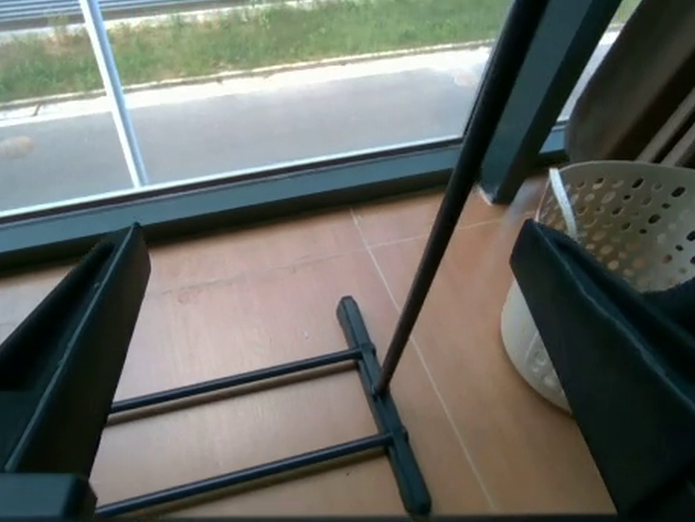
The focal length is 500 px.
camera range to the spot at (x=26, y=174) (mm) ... 1101
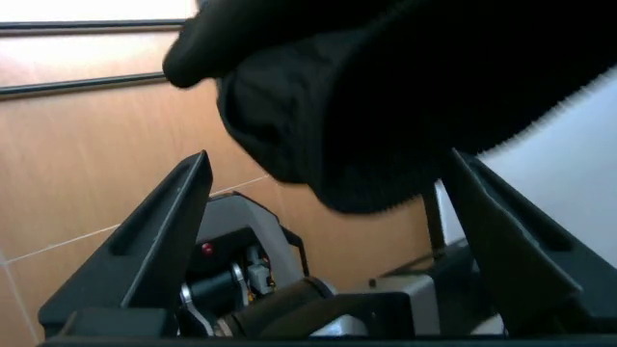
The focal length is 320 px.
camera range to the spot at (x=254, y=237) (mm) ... 951
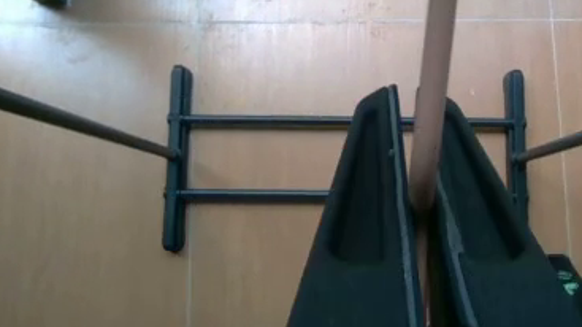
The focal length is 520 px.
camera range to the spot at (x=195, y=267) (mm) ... 1177
